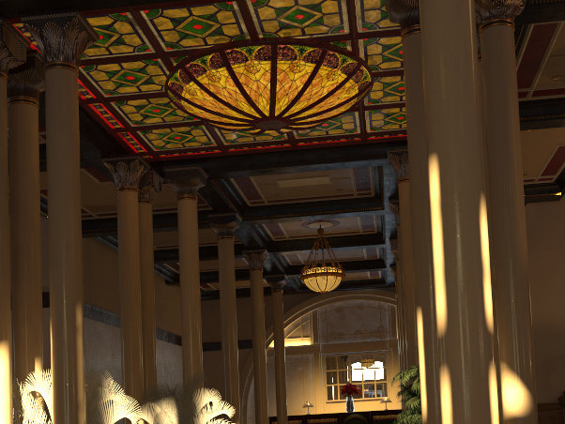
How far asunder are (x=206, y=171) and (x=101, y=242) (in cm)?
688

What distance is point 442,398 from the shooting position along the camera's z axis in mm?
4879

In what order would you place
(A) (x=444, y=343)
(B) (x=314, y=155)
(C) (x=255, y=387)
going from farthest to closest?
(C) (x=255, y=387)
(B) (x=314, y=155)
(A) (x=444, y=343)

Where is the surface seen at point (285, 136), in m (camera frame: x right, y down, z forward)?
(0.05, -1.26, 14.51)

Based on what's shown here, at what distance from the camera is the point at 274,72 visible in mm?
11094

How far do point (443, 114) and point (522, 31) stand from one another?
249 inches

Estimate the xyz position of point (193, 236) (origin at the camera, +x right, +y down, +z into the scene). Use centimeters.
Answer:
(-156, 46, 1474)

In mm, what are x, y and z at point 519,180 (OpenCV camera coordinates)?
(2449, -319, 8516)

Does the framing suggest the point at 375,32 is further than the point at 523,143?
No

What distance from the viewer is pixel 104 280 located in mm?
21171

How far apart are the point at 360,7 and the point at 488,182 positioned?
105 inches

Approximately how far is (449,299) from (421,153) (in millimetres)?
3943

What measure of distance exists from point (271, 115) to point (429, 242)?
13.6 feet

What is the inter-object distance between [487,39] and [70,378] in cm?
563

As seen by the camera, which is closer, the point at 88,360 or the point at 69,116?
the point at 69,116

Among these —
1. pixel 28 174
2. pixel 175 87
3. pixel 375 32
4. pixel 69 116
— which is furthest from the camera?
pixel 175 87

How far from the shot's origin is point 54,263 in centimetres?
895

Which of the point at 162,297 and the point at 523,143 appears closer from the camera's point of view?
the point at 523,143

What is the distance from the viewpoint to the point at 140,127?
45.1 feet

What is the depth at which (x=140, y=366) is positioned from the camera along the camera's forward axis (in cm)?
1352

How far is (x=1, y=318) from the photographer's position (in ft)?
29.4

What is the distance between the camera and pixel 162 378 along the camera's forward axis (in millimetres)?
25472

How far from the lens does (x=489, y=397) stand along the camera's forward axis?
4767 millimetres
